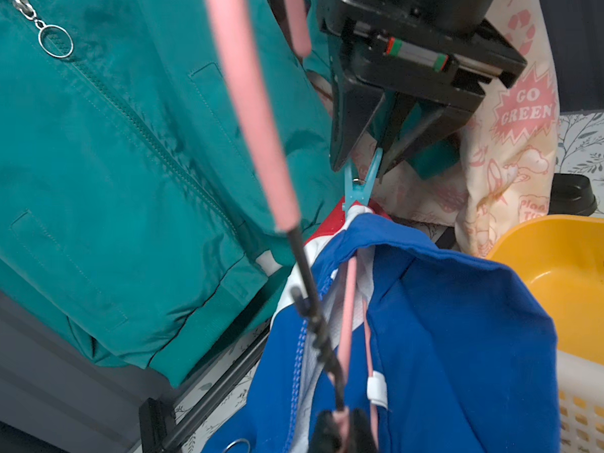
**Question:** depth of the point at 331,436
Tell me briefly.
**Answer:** Roughly 8.1 cm from the viewpoint.

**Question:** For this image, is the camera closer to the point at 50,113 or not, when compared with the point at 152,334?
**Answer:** Yes.

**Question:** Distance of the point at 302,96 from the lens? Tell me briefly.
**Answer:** Looks like 28.7 cm.

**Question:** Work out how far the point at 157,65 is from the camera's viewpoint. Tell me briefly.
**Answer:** It's 30.3 cm away.

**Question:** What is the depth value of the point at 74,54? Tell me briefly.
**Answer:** That's 28.0 cm.

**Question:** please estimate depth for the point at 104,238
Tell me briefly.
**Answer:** Estimated at 30.5 cm.

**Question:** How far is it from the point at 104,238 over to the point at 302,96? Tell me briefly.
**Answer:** The distance is about 20.0 cm.

